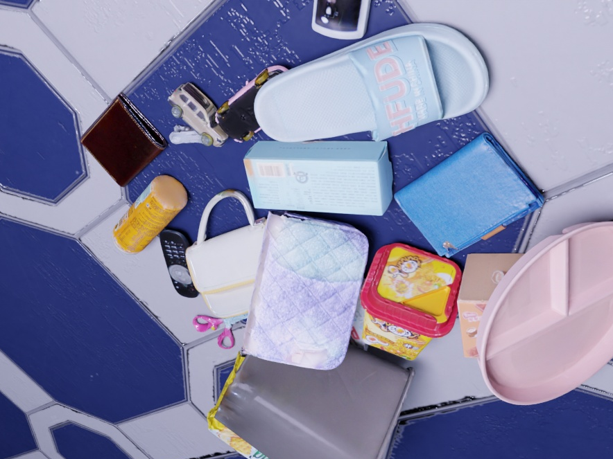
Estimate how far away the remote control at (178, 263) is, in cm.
99.9
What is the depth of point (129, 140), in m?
0.890
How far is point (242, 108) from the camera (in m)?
0.741
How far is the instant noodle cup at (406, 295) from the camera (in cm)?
82.1
